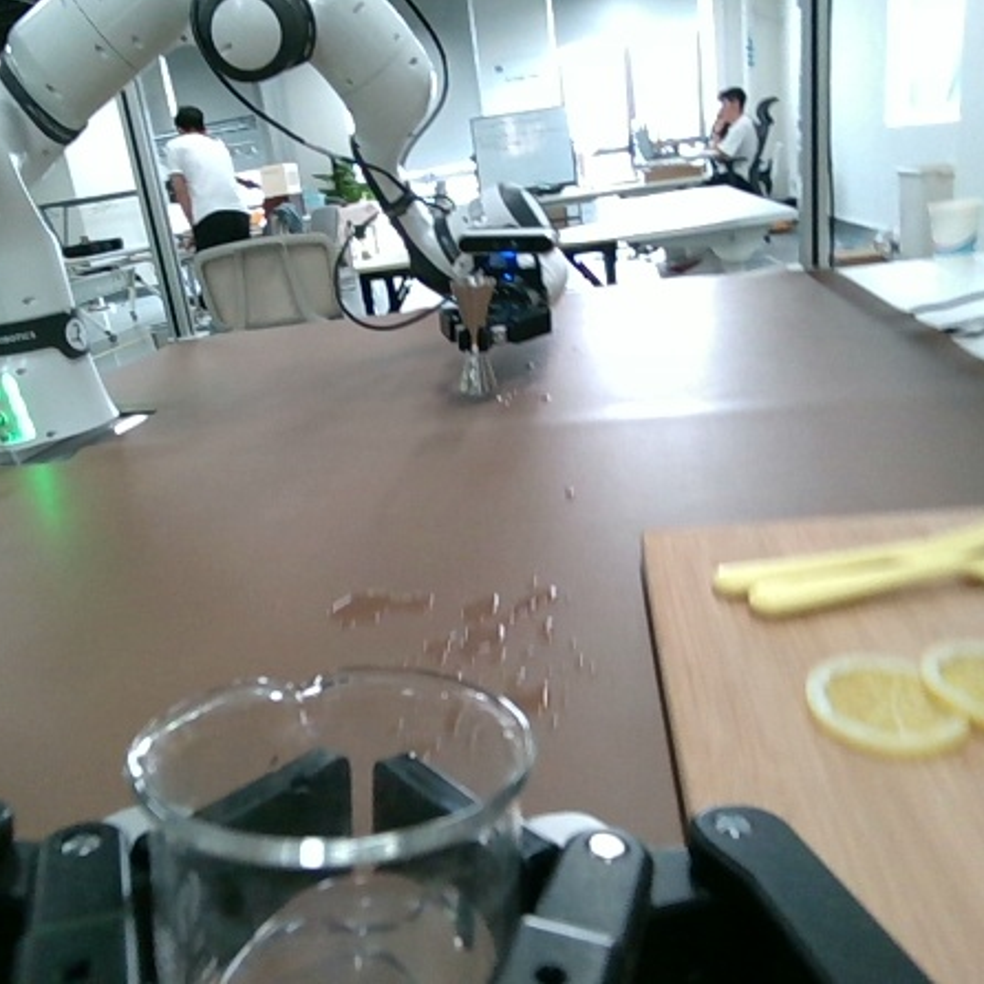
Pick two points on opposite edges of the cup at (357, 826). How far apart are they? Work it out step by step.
Real size: about 4.8 cm
Opposite edges: (153, 826), (519, 826)
Size in the image = 519 - 153 = 366 px
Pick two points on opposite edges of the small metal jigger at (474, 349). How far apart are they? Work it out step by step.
Real size: about 13.7 cm
Opposite edges: (474, 274), (474, 396)
Size in the image = 396 - 274 = 122 px
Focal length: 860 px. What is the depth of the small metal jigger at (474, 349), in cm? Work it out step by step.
Depth = focal length * real size / size in the image = 860 * 13.7 / 122 = 96.6 cm
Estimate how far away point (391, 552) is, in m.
0.58
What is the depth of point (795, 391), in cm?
79.7
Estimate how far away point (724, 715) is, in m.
0.34
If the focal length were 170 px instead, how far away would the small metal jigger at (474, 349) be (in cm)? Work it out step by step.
Depth = focal length * real size / size in the image = 170 * 13.7 / 122 = 19.1 cm
